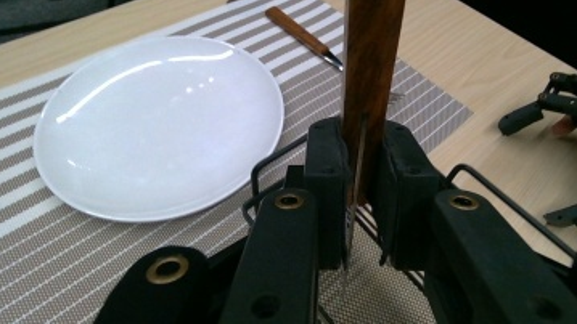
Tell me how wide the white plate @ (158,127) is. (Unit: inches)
Roughly 7.7 in
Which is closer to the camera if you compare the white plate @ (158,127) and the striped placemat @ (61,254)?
The striped placemat
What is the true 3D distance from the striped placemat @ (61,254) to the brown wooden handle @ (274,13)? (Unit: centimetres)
Roughly 30.8 cm
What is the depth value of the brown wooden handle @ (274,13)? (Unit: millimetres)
Roughly 411 mm
